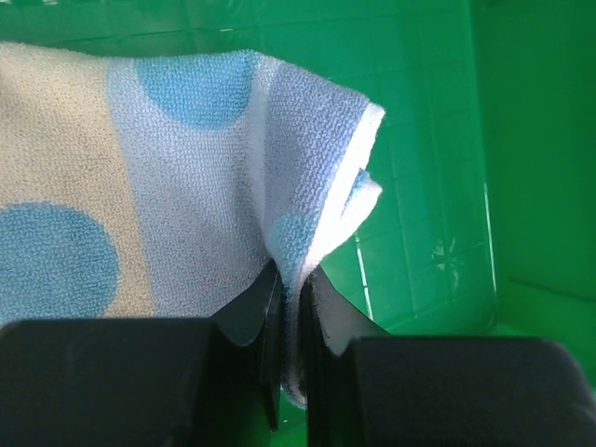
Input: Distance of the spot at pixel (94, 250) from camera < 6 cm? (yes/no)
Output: No.
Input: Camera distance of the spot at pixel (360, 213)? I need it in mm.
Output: 135 mm.
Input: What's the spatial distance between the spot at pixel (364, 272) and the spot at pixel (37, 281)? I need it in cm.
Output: About 14.1 cm.
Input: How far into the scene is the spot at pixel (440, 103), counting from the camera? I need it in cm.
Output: The spot at pixel (440, 103) sits about 19.6 cm away.
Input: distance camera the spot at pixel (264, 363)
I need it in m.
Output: The spot at pixel (264, 363) sits about 0.072 m away.
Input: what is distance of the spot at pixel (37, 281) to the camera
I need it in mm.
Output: Close to 128 mm.
